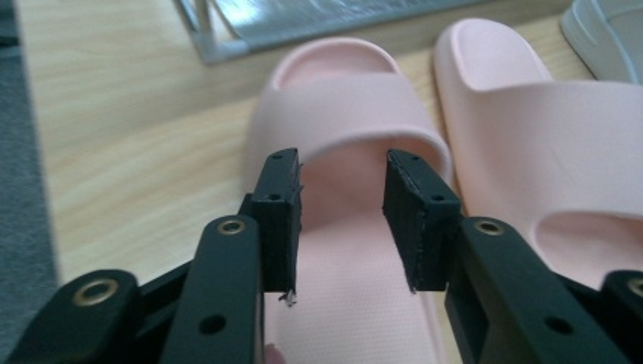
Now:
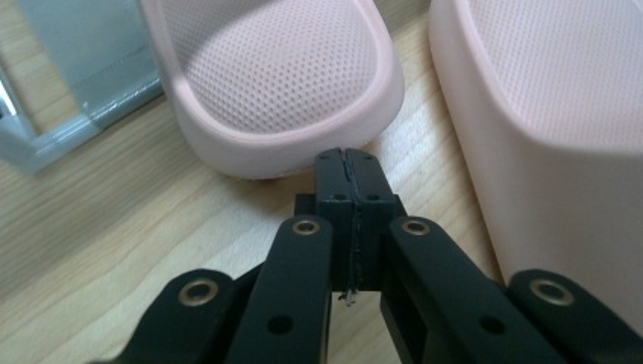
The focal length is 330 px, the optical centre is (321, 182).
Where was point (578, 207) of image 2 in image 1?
[489, 112]
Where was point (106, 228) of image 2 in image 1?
[246, 98]
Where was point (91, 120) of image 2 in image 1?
[248, 45]
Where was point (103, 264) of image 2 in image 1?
[243, 113]
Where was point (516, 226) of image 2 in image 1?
[463, 133]
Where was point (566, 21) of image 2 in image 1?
[501, 58]
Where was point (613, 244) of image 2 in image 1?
[499, 124]
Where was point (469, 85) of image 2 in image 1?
[451, 74]
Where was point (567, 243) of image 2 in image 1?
[484, 130]
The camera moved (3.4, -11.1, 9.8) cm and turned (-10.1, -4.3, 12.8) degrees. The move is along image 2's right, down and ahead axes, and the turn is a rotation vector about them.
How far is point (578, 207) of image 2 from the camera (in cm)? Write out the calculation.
Match in image 1: (489, 112)
Lens distortion: small
Without the rotation = (489, 112) rotated by (10.1, 4.3, -12.8) degrees = (505, 1)
Disparity in y = 1 - 207 = -206 px
Pixels from centre = 1 - 182 = -181 px
Depth = (focal length * move down - pixels from centre * move ahead) / disparity = (330 * (-11.1) - (-181) * 9.8) / (-206) = (-3663 - (-1773.8)) / (-206) = -1889.2 / (-206) = 9.2 cm
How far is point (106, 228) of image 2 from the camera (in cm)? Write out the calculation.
Match in image 1: (246, 98)
Lens distortion: small
Without the rotation = (246, 98) rotated by (10.1, 4.3, -12.8) degrees = (244, 52)
Disparity in y = 52 - 228 = -176 px
Pixels from centre = 52 - 182 = -130 px
Depth = (focal length * move down - pixels from centre * move ahead) / disparity = (330 * (-11.1) - (-130) * 9.8) / (-176) = (-3663 - (-1274)) / (-176) = -2389 / (-176) = 13.6 cm
